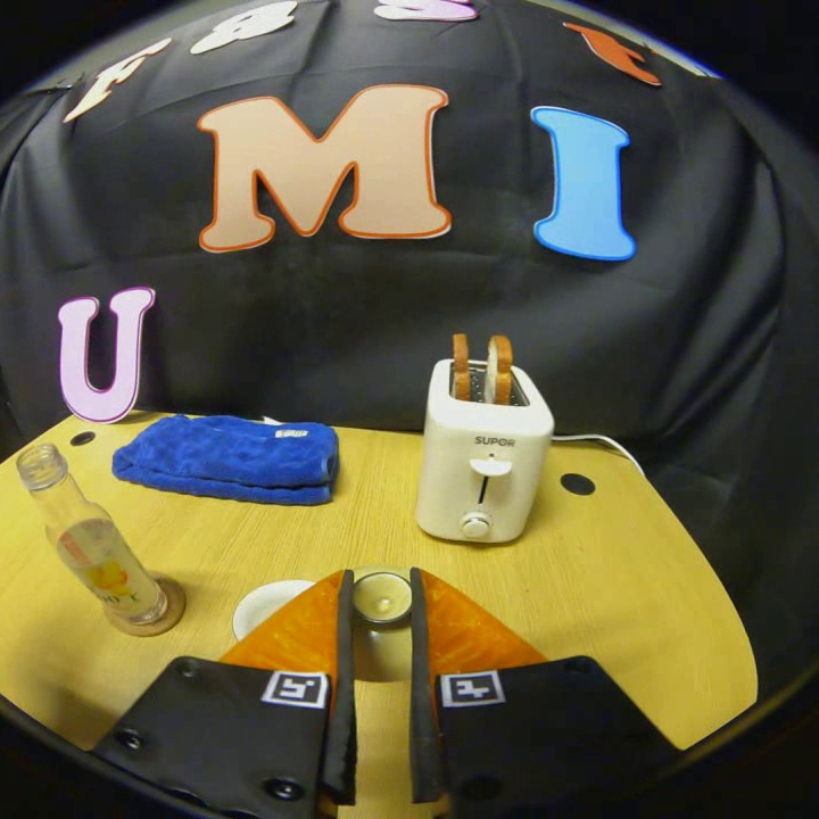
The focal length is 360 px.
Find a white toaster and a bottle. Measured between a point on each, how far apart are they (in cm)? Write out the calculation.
White toaster: at (488, 439), depth ~ 31.8 cm
Bottle: at (98, 559), depth ~ 18.9 cm
Offset in the image plane ~ 32.1 cm
Depth offset = 31.8 - 18.9 = 12.9 cm
Distance = sqrt(offset in the image plane**2 + depth offset**2) = sqrt(32.1**2 + 12.9**2) = 34.6 cm
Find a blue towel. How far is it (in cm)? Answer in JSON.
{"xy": [220, 456], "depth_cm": 48.5}
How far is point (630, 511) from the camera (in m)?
0.410
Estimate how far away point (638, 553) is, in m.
0.335
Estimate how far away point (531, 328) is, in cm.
50.6
